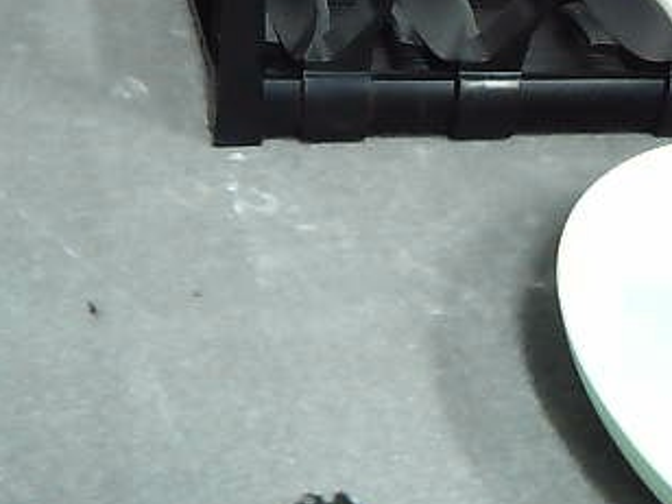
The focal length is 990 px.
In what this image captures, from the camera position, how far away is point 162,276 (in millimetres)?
276

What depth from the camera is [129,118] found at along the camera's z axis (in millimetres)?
334

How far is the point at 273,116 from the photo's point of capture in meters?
0.333

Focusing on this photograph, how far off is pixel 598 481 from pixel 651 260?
0.086m

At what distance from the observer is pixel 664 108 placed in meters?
0.370

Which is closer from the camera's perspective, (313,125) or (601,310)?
(601,310)

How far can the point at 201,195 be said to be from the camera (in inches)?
12.11

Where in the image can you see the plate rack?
(483, 1)

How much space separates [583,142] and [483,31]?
0.054m

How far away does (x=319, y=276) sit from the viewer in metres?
0.286

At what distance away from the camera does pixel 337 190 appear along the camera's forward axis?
320 mm

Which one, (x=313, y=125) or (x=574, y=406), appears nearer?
(x=574, y=406)

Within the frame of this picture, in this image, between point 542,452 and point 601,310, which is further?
point 601,310

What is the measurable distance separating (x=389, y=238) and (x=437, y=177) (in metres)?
0.040

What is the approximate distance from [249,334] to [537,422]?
0.259ft

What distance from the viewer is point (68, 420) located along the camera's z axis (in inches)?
9.14

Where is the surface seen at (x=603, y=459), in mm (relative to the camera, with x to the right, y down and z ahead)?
(67, 52, 247)

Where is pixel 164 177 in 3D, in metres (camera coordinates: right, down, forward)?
(-0.054, -0.023, 0.312)
